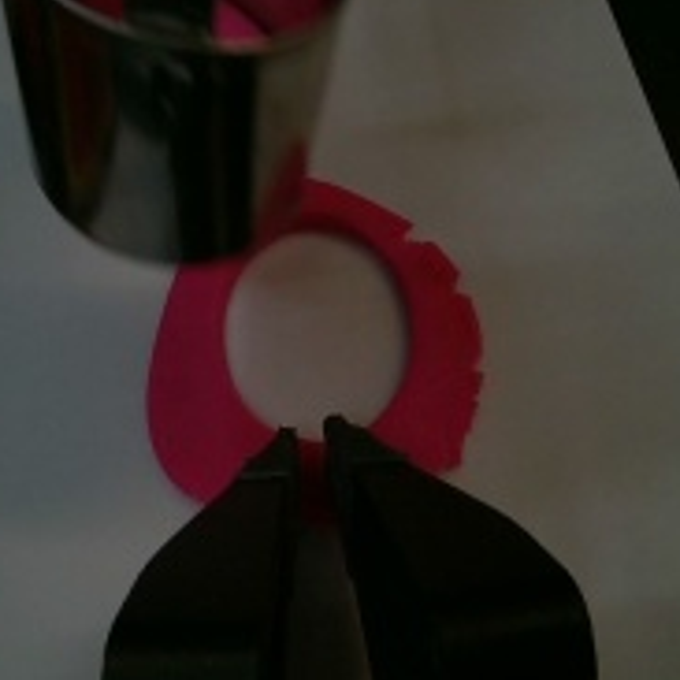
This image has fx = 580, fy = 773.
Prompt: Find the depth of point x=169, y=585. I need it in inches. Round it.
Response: The camera is 3 inches from point x=169, y=585.

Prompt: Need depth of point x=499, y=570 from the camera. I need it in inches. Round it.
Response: Maybe 3 inches.

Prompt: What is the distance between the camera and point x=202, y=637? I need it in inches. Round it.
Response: Its depth is about 3 inches.

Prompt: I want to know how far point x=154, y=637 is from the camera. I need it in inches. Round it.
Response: Estimated at 3 inches.

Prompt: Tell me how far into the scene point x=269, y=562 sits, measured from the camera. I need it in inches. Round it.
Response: Roughly 3 inches from the viewpoint.

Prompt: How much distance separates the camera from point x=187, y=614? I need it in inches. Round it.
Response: That's 3 inches.

